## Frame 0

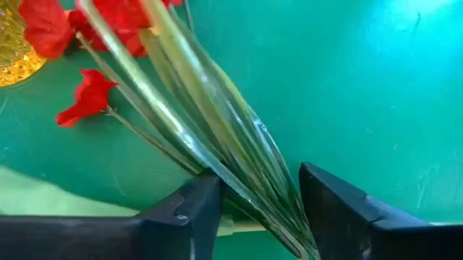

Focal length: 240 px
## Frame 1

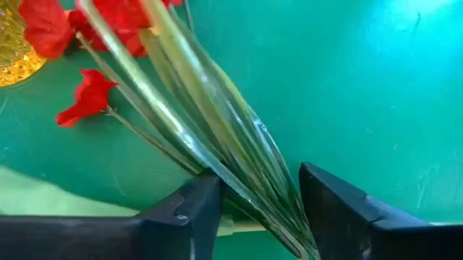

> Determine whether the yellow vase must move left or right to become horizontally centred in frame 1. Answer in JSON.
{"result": "right"}
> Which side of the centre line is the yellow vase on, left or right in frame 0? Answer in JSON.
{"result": "left"}
